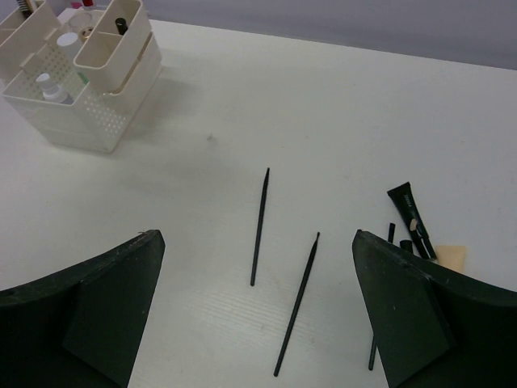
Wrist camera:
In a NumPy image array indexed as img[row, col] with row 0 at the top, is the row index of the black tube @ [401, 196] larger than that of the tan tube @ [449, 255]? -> no
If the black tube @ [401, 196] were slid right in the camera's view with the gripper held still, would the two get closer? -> no
